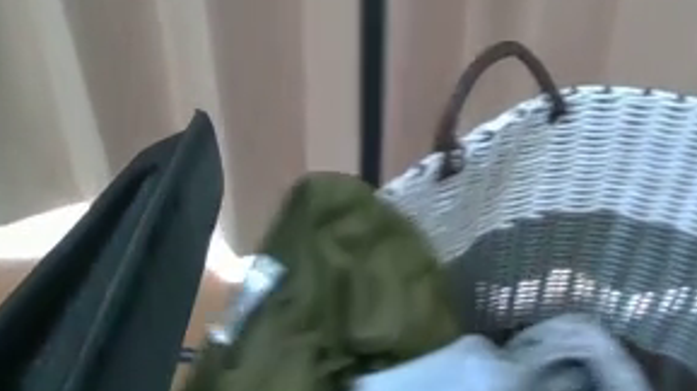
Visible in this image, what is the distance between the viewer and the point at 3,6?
37.66 inches

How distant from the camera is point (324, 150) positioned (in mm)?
1051

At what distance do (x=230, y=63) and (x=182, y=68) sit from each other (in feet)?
0.202

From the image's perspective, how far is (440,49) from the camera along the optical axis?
36.67 inches

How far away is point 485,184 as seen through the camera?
636 millimetres

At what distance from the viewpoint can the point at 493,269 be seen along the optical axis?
714 millimetres

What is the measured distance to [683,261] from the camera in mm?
720

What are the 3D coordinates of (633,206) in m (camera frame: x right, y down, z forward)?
(0.269, 0.010, 0.712)

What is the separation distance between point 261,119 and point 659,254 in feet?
1.724

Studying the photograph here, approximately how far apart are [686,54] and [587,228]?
32.2 centimetres

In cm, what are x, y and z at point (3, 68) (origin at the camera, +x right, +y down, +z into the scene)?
(-41.1, -15.4, 100.9)

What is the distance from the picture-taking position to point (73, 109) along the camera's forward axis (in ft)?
3.436

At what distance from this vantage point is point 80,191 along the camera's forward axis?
115.0 centimetres

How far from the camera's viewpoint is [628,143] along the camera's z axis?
0.673 m

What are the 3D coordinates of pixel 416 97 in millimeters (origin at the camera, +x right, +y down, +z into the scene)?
(88, -122, 979)

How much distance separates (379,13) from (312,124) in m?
0.424
